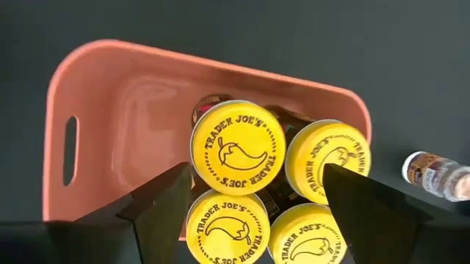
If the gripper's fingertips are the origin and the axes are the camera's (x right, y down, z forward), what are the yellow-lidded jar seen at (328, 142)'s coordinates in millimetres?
[40, -13, 20]
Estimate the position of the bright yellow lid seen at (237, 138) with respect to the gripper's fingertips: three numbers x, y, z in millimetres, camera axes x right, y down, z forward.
[-10, -15, 10]
